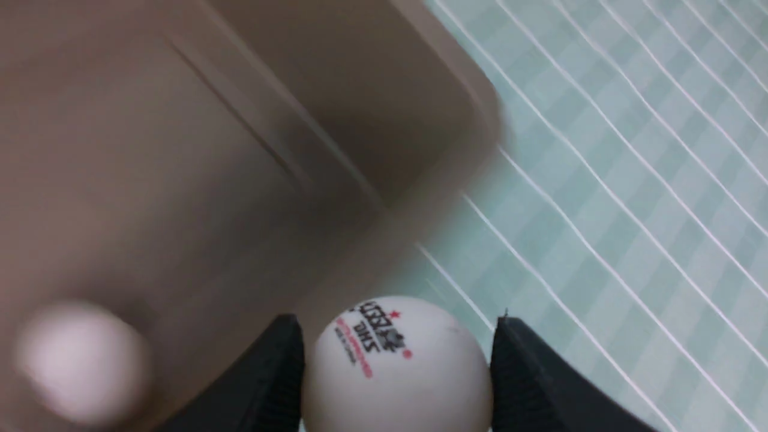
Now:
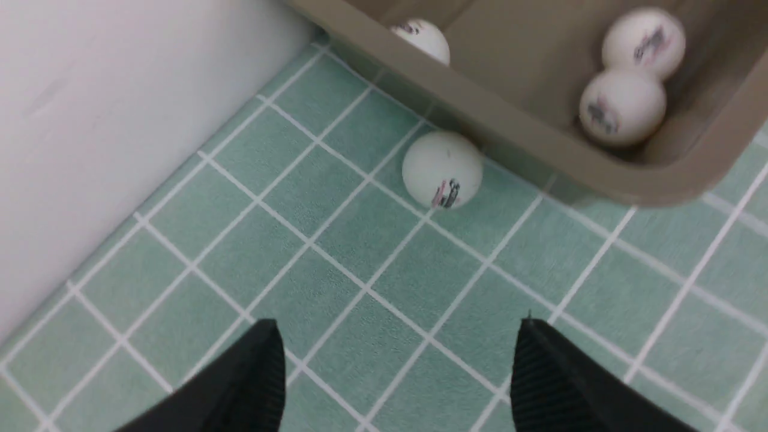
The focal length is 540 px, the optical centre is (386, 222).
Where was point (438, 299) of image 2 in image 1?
out of view
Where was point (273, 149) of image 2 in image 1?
out of view
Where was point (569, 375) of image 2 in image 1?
on the gripper
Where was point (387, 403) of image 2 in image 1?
out of view
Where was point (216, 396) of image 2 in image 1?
on the gripper
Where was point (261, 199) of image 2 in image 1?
out of view
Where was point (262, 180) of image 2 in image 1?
out of view
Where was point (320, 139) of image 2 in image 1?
out of view
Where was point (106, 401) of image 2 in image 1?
out of view
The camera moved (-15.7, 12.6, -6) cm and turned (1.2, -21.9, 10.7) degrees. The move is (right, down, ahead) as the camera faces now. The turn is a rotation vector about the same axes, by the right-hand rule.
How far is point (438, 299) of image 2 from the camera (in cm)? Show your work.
Match in image 1: out of view, so can't triangulate
Depth ≈ 28.7 cm
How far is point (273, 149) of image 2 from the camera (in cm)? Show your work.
Match in image 1: out of view, so can't triangulate
Depth ≈ 33.7 cm
